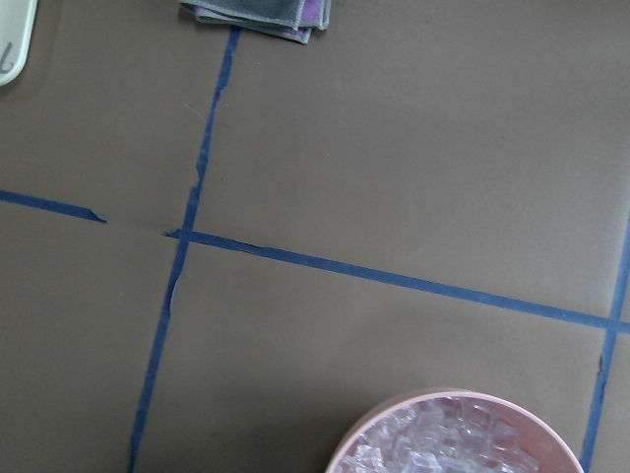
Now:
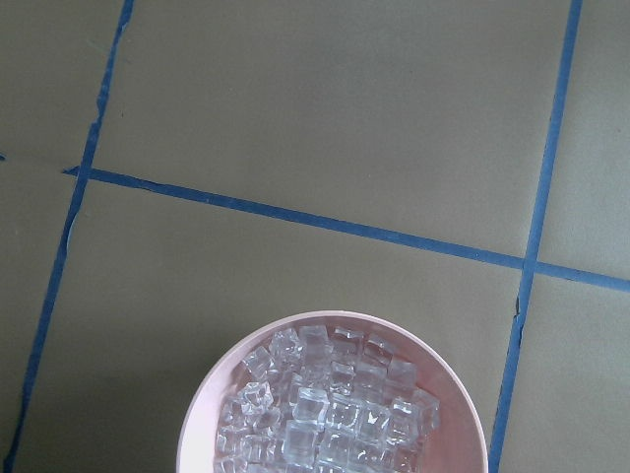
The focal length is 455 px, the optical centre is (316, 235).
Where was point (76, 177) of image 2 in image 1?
[178, 240]
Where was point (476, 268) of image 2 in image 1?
[563, 328]
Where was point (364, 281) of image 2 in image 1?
[457, 340]
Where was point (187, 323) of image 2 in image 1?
[288, 381]
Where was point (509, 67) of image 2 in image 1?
[595, 133]
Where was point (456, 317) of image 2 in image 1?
[543, 375]
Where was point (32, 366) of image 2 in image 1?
[141, 422]
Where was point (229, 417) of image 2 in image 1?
out of view
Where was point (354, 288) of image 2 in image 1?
[448, 347]
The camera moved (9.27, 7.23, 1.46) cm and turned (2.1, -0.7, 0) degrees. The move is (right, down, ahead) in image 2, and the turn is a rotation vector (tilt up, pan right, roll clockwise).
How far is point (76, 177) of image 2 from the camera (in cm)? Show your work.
Match in image 1: (178, 240)
Lens distortion: small
Without the rotation = (178, 240) rotated by (-2.1, 0.7, 0) degrees = (184, 257)
Disparity in x = 184 - 76 = 108 px
Pixels from centre = 184 - 316 = -132 px
Depth = (focal length × move right - pixels from centre × move ahead) / disparity = (455 × 9.27 - (-132) × 1.46) / 108 = (4217.85 - (-192.72)) / 108 = 4410.57 / 108 = 40.8 cm
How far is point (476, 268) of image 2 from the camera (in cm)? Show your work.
Match in image 1: (563, 328)
Lens distortion: small
Without the rotation = (563, 328) rotated by (-2.1, 0.7, 0) degrees = (572, 346)
Disparity in x = 572 - 476 = 96 px
Pixels from centre = 572 - 316 = 256 px
Depth = (focal length × move right - pixels from centre × move ahead) / disparity = (455 × 9.27 - 256 × 1.46) / 96 = (4217.85 - 373.76) / 96 = 3844.09 / 96 = 40.0 cm
